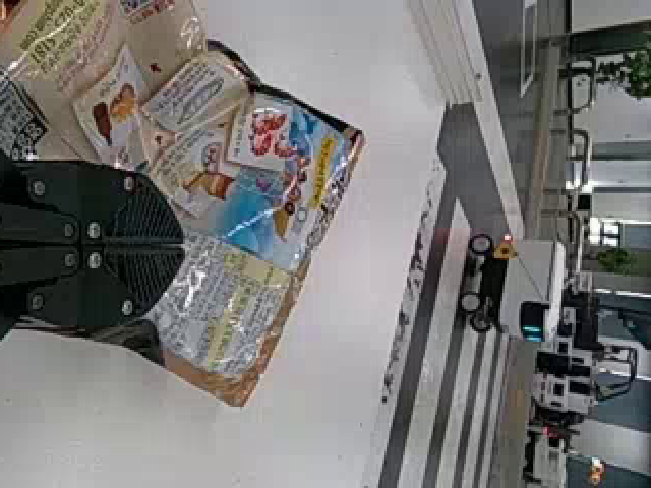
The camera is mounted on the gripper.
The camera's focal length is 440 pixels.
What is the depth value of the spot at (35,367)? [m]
0.184 m
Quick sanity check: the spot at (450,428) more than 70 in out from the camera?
yep
